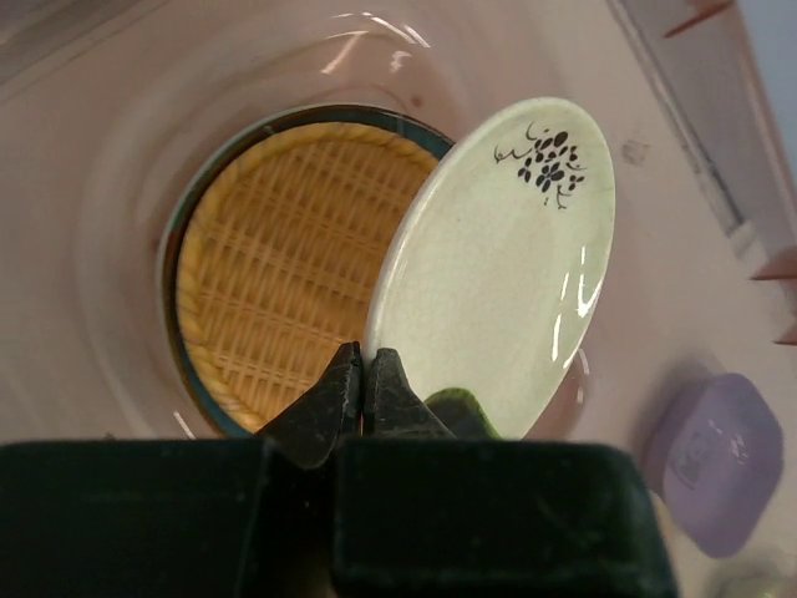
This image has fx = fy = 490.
Would a ruler show the small purple dish located at (x=715, y=449) as wider than 10 inches? Write 1 for yes and 0 for no. 0
I want to know how far the small purple dish located at (x=715, y=449) is from the camera. Give it in inches. 18.0 inches
